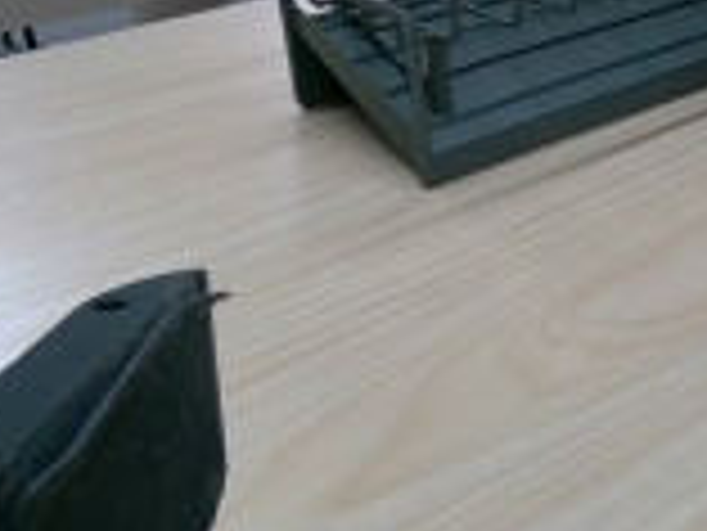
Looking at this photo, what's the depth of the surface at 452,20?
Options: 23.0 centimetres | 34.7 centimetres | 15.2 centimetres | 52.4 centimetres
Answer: 34.7 centimetres
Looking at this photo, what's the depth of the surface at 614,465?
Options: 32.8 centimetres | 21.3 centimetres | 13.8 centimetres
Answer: 21.3 centimetres
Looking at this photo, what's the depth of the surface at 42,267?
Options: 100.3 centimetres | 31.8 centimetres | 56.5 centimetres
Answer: 31.8 centimetres
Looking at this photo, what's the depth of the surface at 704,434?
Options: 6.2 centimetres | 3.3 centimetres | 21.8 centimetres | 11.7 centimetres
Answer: 21.8 centimetres
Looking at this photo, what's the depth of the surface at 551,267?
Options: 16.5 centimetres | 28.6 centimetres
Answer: 28.6 centimetres
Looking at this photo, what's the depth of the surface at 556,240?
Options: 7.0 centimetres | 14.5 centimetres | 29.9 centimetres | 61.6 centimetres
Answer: 29.9 centimetres
